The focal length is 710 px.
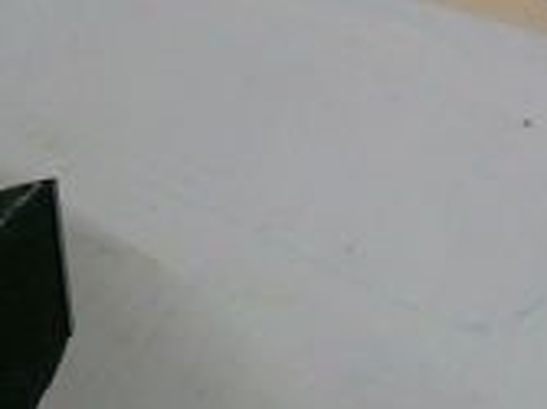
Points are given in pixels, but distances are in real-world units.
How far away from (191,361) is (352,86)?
6.69 inches

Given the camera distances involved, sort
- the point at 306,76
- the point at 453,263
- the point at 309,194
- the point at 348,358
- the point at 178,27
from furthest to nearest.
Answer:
the point at 178,27 > the point at 306,76 > the point at 309,194 > the point at 453,263 > the point at 348,358

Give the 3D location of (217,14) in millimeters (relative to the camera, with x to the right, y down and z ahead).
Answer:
(-32, -111, 410)

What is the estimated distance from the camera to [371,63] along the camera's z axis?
37.3cm

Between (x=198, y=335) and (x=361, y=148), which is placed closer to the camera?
(x=198, y=335)

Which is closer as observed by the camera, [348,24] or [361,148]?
[361,148]

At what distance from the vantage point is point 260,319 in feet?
0.874

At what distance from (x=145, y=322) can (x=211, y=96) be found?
0.135 meters

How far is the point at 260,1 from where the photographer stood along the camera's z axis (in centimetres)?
42.0

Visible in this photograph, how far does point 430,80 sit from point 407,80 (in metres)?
0.012

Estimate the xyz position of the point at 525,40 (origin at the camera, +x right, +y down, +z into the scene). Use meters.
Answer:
(0.136, -0.089, 0.381)

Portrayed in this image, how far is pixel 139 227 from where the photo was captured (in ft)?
0.984

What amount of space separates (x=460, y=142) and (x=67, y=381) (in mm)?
198

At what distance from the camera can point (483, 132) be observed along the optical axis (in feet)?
1.090

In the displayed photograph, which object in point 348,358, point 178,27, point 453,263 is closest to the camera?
point 348,358

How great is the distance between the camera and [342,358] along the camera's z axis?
0.254 m

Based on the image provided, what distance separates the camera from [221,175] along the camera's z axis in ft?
1.049

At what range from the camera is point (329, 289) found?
0.274 metres

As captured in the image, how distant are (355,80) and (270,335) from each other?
0.157 m

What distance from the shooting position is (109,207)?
30.9 centimetres

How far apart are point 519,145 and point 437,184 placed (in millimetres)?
48

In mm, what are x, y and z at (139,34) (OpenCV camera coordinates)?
(-76, -96, 399)
